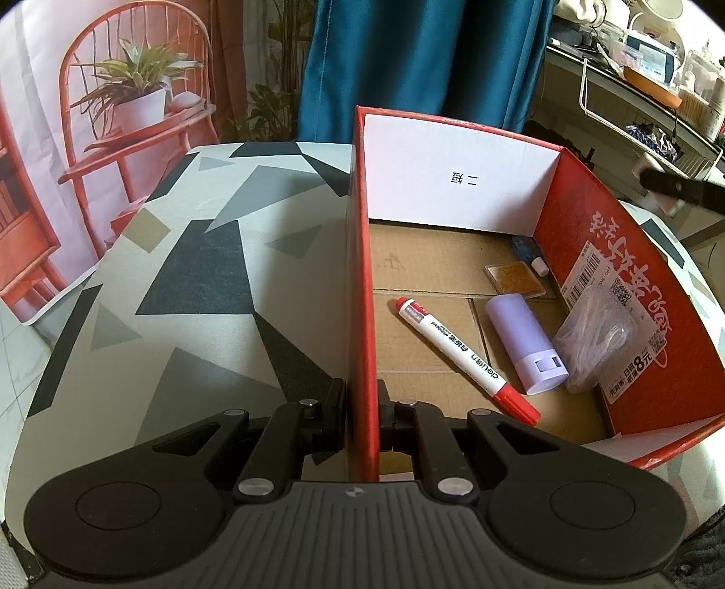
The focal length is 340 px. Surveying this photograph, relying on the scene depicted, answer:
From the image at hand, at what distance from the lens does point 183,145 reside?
0.710 meters

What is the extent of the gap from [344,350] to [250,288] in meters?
0.096

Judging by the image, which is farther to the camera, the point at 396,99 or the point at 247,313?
the point at 396,99

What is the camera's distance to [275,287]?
0.893 feet

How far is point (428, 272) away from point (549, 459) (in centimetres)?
24.5

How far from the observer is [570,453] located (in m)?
0.063

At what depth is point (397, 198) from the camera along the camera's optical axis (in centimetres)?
31.9

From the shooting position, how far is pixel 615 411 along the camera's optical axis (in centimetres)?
19.6

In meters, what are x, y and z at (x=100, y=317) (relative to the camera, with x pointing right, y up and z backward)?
(-0.220, -0.012, -0.234)

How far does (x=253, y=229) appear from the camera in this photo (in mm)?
321

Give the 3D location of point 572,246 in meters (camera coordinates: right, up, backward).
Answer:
(0.198, 0.053, -0.263)

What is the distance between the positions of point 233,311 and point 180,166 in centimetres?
30.6

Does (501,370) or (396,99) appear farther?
(396,99)

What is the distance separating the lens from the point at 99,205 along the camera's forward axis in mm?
616

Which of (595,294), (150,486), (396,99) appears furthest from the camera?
(396,99)

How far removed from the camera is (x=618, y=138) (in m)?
0.745

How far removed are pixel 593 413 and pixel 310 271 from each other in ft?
0.862

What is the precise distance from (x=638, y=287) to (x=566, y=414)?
0.356ft

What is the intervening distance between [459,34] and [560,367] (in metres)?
0.607

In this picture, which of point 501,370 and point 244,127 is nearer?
point 501,370

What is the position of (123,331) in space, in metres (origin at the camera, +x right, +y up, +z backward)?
(-0.186, -0.022, -0.228)

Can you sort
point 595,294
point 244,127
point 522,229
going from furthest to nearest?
point 244,127, point 522,229, point 595,294

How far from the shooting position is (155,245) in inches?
11.78
